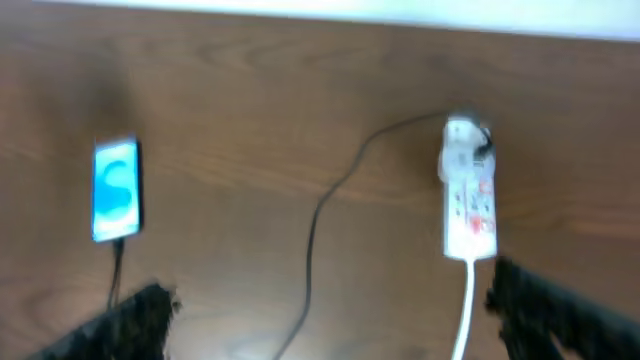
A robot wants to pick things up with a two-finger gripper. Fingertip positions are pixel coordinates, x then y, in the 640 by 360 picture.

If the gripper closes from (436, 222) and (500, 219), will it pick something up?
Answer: Yes

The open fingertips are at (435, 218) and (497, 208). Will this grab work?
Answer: Yes

